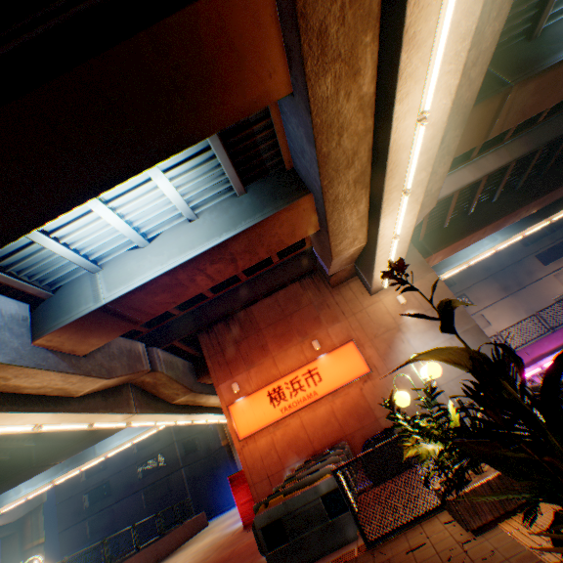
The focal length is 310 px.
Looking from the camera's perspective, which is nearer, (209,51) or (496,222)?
(209,51)

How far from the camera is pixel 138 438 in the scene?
25352mm

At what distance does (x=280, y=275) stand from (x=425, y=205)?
8263 millimetres

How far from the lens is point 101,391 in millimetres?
13339

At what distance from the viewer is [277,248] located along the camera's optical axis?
11.1 metres

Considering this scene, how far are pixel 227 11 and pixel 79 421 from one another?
1444 cm

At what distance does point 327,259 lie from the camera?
12697mm

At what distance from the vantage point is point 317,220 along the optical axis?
10756mm

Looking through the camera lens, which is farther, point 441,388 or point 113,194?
point 441,388

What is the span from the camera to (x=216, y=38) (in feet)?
16.6

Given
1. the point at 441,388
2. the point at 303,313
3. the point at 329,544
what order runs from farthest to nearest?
1. the point at 303,313
2. the point at 441,388
3. the point at 329,544

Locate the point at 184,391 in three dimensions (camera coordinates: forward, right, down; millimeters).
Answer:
(17921, -5551, 6253)

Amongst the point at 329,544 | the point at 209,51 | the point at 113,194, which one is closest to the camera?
the point at 209,51

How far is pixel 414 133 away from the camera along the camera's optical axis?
6859 millimetres

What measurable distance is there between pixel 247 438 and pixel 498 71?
16689 millimetres

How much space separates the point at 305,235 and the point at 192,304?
275 inches

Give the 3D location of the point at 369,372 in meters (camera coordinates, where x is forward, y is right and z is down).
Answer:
(14.35, 4.01, 4.14)

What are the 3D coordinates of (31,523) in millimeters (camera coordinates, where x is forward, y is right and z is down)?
(28405, -22469, 21729)

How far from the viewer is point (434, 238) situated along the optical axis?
19821 millimetres

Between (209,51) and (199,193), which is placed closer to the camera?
(209,51)

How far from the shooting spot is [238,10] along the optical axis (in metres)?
4.87

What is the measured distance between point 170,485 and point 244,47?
44.6 meters

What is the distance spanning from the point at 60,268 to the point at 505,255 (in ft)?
151
